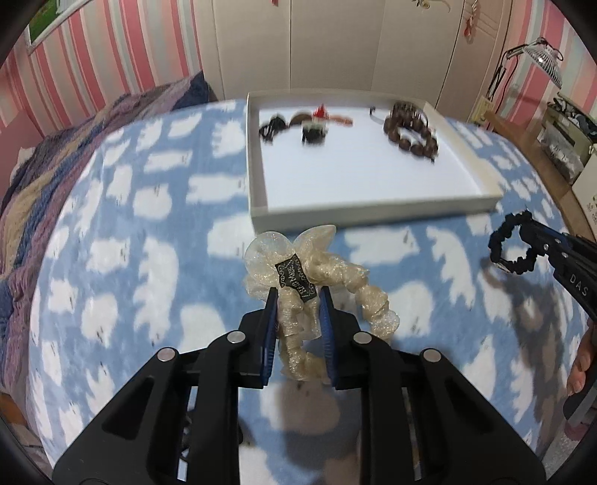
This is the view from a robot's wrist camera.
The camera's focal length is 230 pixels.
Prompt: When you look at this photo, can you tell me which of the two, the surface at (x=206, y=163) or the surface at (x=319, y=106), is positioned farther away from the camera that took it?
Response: The surface at (x=319, y=106)

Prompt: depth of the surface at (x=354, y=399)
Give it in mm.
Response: About 142 millimeters

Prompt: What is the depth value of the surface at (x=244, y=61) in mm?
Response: About 775 millimeters

